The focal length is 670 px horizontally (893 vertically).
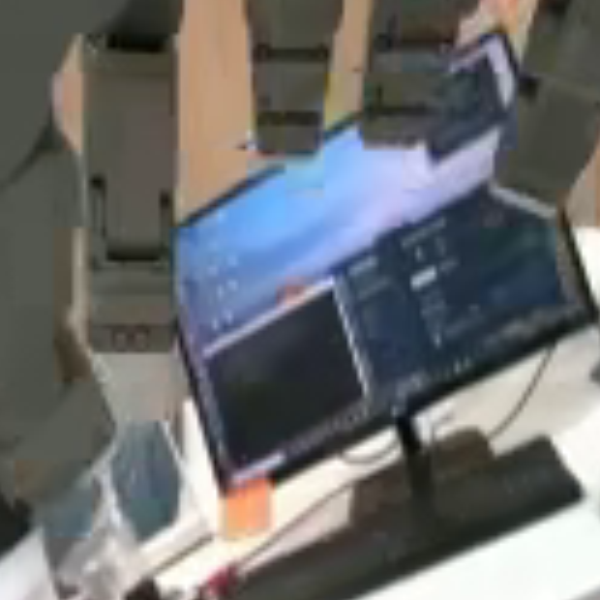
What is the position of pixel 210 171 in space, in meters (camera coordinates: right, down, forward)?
(-0.349, -0.371, 2.597)

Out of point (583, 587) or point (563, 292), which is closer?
point (583, 587)

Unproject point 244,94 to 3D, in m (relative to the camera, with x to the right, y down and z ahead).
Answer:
(-0.217, -0.590, 2.599)

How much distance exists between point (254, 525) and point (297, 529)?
4.33 inches

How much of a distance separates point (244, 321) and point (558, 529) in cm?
47.6

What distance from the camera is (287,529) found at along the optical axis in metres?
0.99

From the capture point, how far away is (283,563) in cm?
84.4

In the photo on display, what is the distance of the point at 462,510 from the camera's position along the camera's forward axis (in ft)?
2.46

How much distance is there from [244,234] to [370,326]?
0.680 ft

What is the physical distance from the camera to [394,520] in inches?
31.74

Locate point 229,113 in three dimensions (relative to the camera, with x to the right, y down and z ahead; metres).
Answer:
(-0.273, -0.536, 2.601)

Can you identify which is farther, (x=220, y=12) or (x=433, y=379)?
(x=220, y=12)

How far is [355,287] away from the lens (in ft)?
3.06

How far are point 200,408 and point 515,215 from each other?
47.6 centimetres

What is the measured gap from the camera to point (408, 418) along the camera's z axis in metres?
0.91

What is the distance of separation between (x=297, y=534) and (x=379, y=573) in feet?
0.85

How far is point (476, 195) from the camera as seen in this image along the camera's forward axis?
2.996 feet

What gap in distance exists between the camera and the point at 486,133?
0.92 metres

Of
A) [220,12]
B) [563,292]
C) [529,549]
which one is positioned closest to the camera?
[529,549]

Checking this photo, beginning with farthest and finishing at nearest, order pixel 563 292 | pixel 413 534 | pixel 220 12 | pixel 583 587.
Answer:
1. pixel 220 12
2. pixel 563 292
3. pixel 413 534
4. pixel 583 587

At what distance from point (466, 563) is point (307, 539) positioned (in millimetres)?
306

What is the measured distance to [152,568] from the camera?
114.7cm

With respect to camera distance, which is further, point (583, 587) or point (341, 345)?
point (341, 345)
